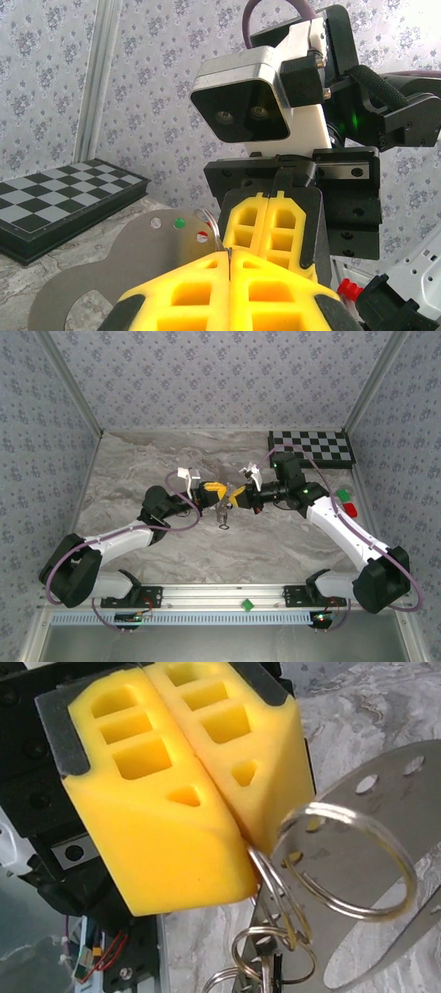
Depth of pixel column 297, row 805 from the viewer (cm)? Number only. 8.7
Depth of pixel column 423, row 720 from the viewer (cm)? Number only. 49.2
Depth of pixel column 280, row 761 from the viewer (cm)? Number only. 8.0
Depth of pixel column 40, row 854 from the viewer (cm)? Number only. 14.9
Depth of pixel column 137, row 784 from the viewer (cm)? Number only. 7.9
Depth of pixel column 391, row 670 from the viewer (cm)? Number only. 59.1
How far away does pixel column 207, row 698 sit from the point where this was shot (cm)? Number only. 9.9
